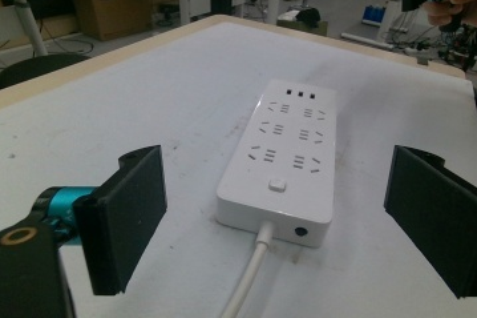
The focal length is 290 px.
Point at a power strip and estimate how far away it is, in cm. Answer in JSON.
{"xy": [275, 186], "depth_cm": 22.0}
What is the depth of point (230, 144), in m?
0.308
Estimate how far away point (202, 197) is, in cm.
24.8
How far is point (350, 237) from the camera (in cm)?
22.7
